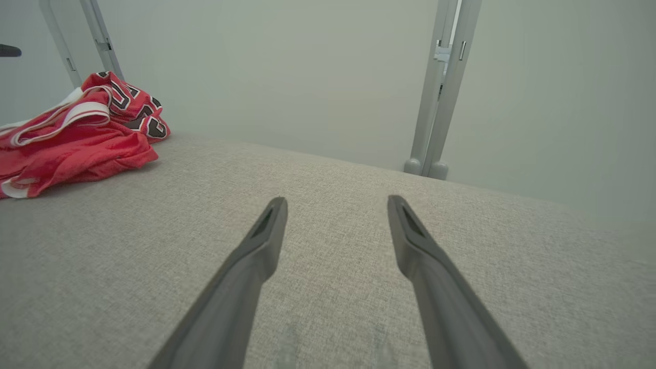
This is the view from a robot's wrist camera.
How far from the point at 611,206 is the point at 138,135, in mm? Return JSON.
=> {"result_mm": 858}
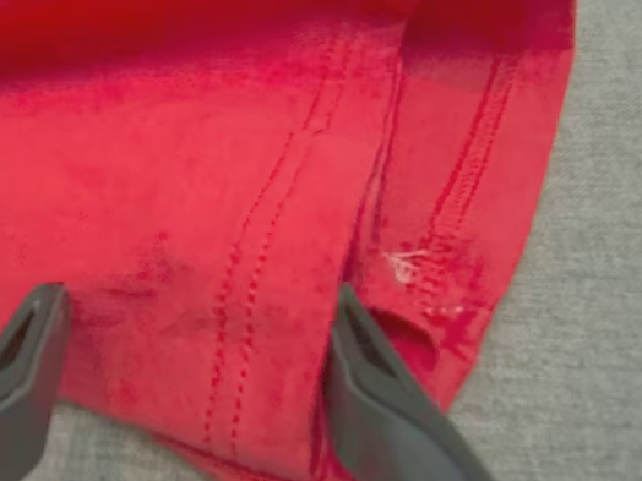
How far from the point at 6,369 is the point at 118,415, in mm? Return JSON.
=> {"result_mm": 36}
